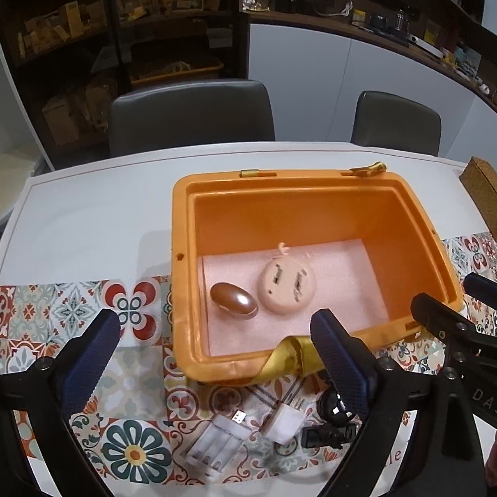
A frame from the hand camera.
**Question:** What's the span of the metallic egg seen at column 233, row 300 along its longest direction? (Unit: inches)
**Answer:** About 2.4 in

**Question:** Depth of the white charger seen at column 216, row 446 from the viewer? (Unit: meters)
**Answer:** About 0.222 m

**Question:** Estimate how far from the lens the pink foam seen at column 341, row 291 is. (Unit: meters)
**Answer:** About 0.318 m

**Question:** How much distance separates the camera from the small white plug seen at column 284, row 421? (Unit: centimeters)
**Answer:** About 22.3 cm

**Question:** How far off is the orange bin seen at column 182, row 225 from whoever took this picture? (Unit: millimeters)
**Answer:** About 220 mm

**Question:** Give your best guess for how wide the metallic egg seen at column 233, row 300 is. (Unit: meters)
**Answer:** About 0.032 m

